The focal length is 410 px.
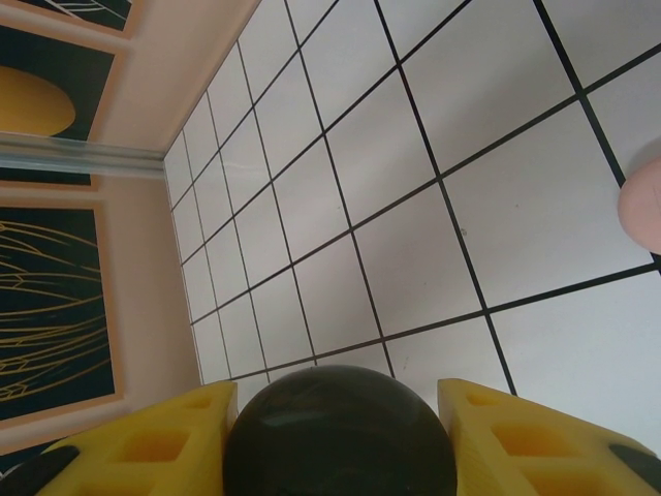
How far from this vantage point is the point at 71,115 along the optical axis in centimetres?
61.9

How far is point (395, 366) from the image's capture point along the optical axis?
33.6 centimetres

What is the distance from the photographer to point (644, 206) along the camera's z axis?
19.0 centimetres

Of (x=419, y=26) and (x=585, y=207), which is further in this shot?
(x=419, y=26)

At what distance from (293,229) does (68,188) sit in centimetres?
47.7

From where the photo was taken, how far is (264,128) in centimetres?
47.0

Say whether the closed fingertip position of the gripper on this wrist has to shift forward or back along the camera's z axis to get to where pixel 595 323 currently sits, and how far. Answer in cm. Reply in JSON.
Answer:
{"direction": "forward", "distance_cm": 13.1}

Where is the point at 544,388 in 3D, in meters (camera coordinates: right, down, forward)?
(0.131, 0.083, 0.246)

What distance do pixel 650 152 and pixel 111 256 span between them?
0.720m

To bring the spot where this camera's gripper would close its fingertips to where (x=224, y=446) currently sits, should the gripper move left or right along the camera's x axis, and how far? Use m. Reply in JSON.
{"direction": "left", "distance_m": 0.023}

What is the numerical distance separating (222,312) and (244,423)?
20.24 inches

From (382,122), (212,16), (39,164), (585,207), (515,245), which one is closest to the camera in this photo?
(585,207)

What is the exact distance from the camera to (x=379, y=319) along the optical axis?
347mm

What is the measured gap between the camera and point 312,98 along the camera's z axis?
0.404 metres

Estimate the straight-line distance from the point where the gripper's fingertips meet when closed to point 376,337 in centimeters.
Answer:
26.4

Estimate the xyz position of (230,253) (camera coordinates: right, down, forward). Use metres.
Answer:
(-0.133, 0.002, 0.548)

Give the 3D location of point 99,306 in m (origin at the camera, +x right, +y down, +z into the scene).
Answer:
(-0.370, 0.087, 0.650)

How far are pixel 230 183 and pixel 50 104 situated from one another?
1.011 feet

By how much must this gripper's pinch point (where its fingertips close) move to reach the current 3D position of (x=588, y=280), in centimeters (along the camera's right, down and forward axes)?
(14.2, -1.9, 13.3)

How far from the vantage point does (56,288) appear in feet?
2.046

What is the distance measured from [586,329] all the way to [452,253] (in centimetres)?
9.5

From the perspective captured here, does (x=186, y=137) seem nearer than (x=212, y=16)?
No

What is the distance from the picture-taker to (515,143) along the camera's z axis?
0.254 m

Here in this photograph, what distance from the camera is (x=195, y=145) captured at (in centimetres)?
62.0

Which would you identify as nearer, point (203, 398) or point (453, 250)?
point (203, 398)

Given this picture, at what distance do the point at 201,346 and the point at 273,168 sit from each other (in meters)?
0.325

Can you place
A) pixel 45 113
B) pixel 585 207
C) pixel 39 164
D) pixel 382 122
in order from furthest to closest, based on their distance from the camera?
pixel 39 164
pixel 45 113
pixel 382 122
pixel 585 207
